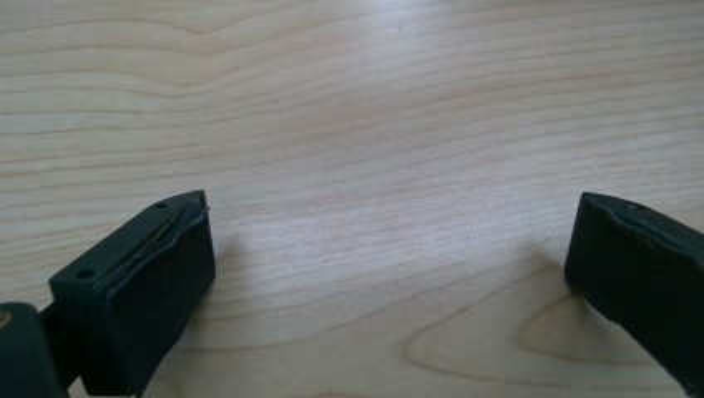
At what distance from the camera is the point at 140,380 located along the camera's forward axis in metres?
0.064

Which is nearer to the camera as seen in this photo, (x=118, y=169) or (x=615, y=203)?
(x=615, y=203)

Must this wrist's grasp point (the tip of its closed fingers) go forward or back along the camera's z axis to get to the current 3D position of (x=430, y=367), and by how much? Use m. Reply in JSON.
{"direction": "back", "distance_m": 0.020}

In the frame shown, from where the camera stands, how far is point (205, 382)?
90 millimetres

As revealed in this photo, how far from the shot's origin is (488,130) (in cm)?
11.8

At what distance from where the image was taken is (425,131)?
118 mm

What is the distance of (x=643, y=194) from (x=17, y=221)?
189 mm

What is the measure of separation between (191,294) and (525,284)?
85mm

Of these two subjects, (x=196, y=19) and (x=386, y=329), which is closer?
(x=386, y=329)

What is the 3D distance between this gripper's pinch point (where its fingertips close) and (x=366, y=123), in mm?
29

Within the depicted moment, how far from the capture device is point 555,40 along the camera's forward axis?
13.3 centimetres

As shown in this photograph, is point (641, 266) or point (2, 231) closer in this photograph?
point (641, 266)

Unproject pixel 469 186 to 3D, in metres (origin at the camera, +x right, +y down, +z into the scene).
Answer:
(0.036, -0.004, 0.110)

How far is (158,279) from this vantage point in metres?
0.067

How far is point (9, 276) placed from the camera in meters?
0.101

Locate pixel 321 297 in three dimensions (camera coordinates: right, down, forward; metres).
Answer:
(-0.008, 0.027, 0.098)

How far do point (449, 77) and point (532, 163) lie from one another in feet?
0.135

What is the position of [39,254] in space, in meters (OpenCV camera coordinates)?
(-0.091, 0.016, 0.103)

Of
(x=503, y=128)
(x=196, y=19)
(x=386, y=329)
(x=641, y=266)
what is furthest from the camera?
(x=196, y=19)

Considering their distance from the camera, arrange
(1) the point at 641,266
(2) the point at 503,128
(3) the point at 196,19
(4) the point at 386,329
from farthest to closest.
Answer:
(3) the point at 196,19, (2) the point at 503,128, (4) the point at 386,329, (1) the point at 641,266

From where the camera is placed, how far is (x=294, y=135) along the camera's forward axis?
0.387 feet

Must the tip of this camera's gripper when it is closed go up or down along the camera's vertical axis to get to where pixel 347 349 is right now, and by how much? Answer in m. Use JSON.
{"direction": "down", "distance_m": 0.037}

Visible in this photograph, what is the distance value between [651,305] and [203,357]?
0.100 meters

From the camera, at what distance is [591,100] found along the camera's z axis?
122mm

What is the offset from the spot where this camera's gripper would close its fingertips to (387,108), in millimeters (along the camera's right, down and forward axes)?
(2, -33, 10)

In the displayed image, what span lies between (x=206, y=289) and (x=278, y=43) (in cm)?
9.0

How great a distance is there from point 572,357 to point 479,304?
2.6cm
